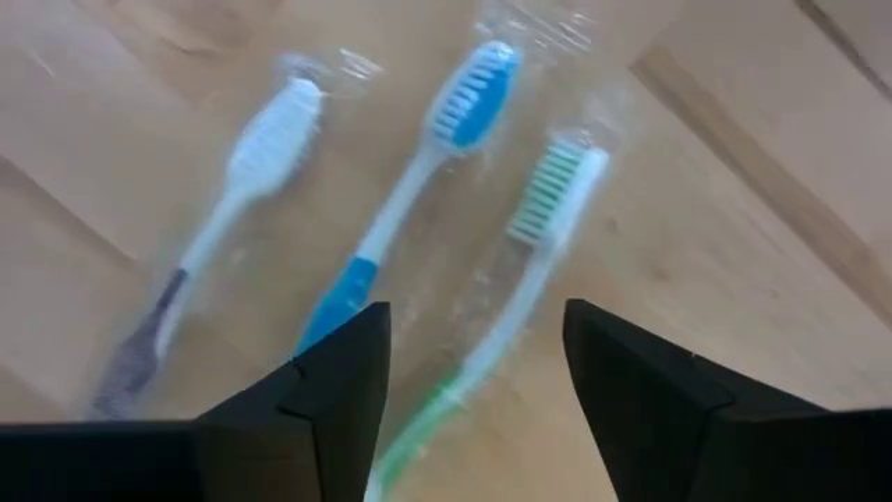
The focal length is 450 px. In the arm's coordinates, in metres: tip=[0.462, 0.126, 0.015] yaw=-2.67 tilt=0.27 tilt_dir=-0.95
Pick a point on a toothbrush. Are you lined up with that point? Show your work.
Toothbrush: pixel (475, 92)
Spot straight below the gripper: (483, 307)
Offset right in the image ≈ -0.003 m
Offset up in the image ≈ 0.058 m
Image right, in the arm's axes = (cos(yaw), sin(yaw)) = (cos(-2.67), sin(-2.67)) = (-0.891, -0.454)
Image up, in the arm's axes = (-sin(yaw), cos(yaw)) = (0.454, -0.891)
Move = offset right × image right + offset up × image up = -0.003 × (-0.891, -0.454) + 0.058 × (0.454, -0.891) = (0.029, -0.050) m
Goal = tip + move = (0.462, 0.126) + (0.029, -0.050) = (0.491, 0.076) m
Distance to move = √(0.029² + (-0.050)²) = 0.058 m
Lined up (within 0.02 m)? 0.058 ≥ 0.02, so no
